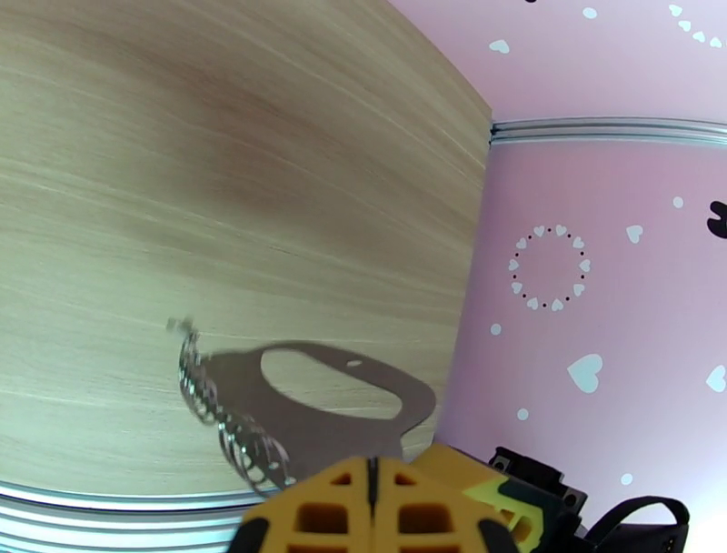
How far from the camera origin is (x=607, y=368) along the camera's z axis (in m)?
0.569

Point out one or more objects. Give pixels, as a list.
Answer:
- keyring (319,439)

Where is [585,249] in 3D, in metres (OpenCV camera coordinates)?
(0.403, -0.066, 0.638)

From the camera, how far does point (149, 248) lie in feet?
0.956

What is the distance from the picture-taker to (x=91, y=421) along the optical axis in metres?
0.252

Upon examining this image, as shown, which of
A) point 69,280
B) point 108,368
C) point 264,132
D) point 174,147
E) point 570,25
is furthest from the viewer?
point 570,25

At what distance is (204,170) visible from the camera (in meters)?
0.322

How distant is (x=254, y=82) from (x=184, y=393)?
322 mm

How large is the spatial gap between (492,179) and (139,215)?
0.714 m

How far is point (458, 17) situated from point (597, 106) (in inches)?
13.41

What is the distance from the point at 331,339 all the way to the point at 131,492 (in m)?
0.304

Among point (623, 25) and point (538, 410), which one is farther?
point (538, 410)

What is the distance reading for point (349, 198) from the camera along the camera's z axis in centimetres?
46.1

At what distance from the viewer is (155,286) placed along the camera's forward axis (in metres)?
0.300

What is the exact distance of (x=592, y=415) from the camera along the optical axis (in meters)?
0.566

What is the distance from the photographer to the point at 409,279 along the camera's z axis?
1.853ft

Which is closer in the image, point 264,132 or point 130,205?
point 130,205

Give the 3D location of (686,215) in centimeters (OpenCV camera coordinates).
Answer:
(58.8, -13.0, 51.0)
